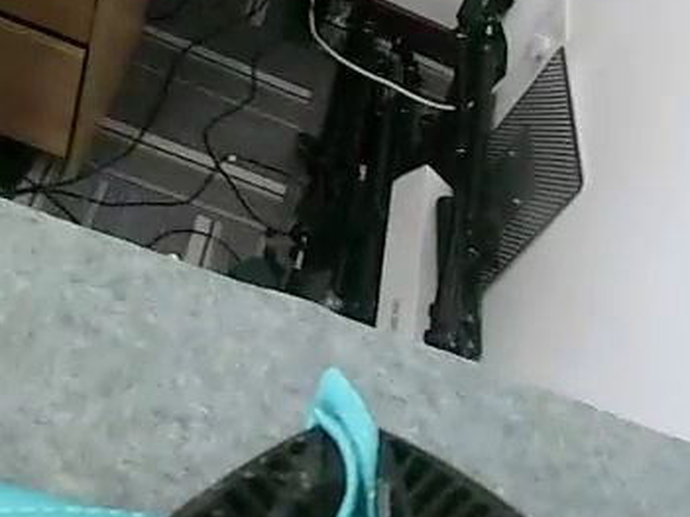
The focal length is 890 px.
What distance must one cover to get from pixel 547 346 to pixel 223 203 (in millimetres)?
615

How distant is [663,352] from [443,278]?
0.385 meters

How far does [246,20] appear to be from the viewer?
5.191 ft

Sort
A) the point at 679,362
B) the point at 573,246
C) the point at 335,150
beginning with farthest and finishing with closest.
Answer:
the point at 335,150 → the point at 573,246 → the point at 679,362

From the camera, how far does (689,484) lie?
0.349 m

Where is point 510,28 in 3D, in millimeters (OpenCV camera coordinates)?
(250, -347, 1358)

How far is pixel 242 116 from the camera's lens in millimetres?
1460

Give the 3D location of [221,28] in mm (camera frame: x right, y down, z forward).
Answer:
(-209, -389, 1557)

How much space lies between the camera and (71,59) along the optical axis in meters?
1.124

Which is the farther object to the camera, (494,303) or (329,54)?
(329,54)

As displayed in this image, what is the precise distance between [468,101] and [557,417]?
0.953 meters

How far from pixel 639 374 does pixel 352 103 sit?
81.5 cm

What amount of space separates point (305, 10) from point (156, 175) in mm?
470

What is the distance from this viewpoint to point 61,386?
12.43 inches

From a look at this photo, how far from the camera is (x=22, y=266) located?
34.1cm

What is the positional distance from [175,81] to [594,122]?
0.752 meters

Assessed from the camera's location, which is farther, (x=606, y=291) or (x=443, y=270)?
(x=443, y=270)

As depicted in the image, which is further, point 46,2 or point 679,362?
point 46,2

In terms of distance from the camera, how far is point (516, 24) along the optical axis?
1.343 m

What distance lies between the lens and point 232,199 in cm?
136.4

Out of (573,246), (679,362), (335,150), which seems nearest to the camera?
(679,362)

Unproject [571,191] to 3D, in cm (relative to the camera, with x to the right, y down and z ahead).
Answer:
(24.2, -7.2, 94.8)

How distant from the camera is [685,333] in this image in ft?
2.250
